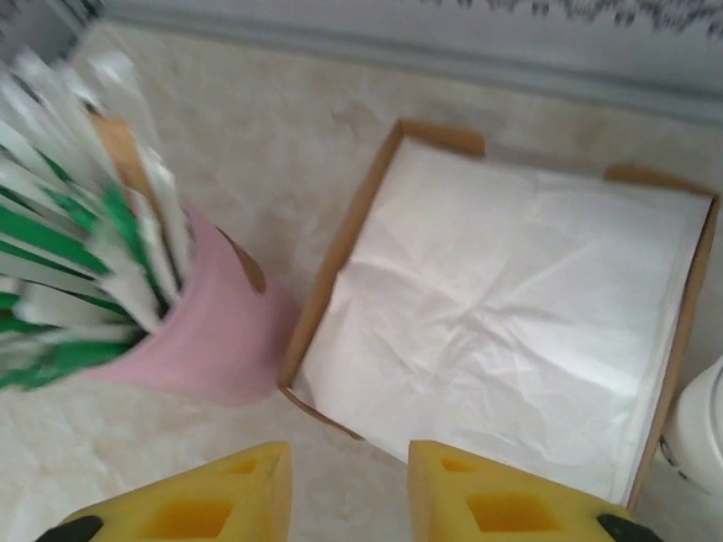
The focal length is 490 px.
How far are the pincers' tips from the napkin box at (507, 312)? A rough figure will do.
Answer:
22 cm from the fingertips.
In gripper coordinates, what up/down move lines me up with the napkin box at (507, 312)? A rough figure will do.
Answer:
You'd move 7 cm down.
